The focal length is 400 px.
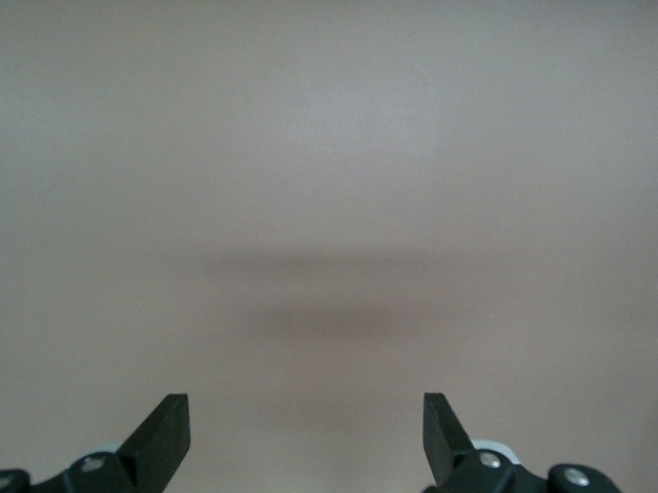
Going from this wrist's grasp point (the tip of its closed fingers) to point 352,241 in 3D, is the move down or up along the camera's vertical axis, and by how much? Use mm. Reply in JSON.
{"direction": "up", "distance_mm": 75}

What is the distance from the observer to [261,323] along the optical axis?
593 mm

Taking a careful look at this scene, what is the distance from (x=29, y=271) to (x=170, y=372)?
0.253m

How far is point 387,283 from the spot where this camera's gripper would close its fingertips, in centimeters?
42.5

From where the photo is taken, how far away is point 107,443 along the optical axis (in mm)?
635

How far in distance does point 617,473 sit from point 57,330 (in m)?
0.897

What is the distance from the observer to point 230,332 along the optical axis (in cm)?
59.5

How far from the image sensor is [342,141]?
54.0 centimetres

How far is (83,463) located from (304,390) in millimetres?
533

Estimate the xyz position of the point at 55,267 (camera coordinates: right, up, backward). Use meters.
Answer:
(-0.406, -0.024, -0.579)

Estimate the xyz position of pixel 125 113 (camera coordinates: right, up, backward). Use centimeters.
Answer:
(-28.0, 18.7, -53.7)

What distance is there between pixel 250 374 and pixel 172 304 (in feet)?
0.517

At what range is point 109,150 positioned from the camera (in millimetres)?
547

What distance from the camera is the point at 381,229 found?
0.563m

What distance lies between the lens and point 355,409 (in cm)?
61.6

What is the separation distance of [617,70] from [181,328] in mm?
696

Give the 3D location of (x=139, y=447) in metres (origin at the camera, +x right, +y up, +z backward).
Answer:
(-0.056, -0.057, -0.115)

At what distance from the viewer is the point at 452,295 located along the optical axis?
1.901 feet

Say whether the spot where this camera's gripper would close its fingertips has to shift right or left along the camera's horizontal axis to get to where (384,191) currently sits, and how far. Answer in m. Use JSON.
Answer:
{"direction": "right", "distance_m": 0.082}

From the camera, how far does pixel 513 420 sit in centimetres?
61.2

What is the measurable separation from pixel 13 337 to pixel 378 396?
0.564 metres

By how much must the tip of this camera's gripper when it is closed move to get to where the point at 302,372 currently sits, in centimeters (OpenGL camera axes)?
(-3.4, -12.3, -44.1)
